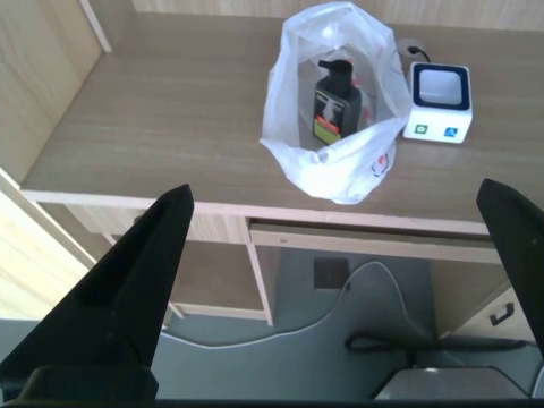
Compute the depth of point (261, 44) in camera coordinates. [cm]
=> 72.2
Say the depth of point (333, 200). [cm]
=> 47.0
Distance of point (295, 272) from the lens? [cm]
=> 118.2
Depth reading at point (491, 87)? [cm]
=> 63.1
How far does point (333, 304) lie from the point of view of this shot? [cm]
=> 111.5
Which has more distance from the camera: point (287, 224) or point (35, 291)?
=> point (35, 291)
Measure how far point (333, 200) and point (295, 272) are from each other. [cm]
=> 74.6
